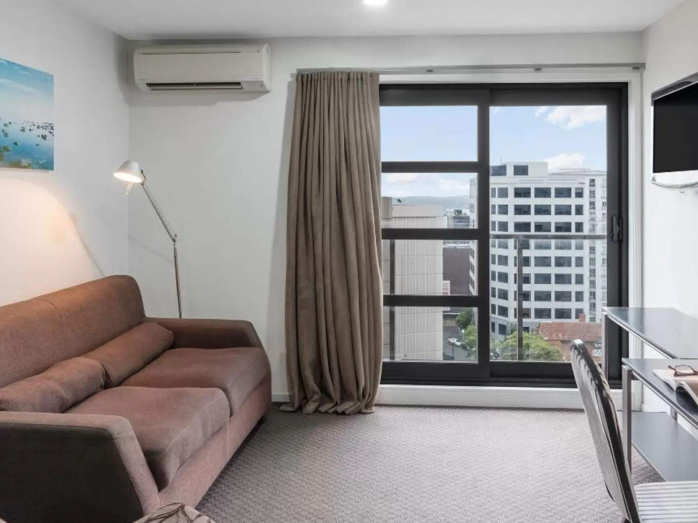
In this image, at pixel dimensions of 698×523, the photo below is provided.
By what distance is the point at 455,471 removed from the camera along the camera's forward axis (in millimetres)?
3267

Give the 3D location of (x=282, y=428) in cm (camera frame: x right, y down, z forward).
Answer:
(-39, 99, 394)

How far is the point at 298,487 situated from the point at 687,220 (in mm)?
2383

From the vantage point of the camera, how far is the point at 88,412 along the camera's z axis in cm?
274

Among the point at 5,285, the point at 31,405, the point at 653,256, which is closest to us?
the point at 31,405

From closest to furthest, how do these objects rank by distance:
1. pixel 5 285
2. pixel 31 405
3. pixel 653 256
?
1. pixel 31 405
2. pixel 5 285
3. pixel 653 256

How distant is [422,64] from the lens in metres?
4.15

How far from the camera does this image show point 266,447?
3.63 metres

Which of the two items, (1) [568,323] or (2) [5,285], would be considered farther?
(1) [568,323]

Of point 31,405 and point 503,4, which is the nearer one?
point 31,405

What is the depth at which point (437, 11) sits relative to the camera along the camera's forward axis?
3.55m

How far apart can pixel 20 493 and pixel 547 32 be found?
365cm

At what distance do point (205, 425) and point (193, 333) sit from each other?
124cm

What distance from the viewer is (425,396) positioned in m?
4.33

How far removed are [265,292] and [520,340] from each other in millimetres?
1755

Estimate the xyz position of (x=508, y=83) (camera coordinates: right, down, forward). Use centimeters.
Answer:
(104, -116, 424)

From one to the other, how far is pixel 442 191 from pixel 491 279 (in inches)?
26.7

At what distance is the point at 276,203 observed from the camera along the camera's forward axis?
4.31 metres

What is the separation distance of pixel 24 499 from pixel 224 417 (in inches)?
37.1

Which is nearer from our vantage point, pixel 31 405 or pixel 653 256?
pixel 31 405

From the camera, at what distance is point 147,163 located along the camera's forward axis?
4407 mm

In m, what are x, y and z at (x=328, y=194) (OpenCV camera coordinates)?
(-0.13, -0.42, 4.16)

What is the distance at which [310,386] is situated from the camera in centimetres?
421
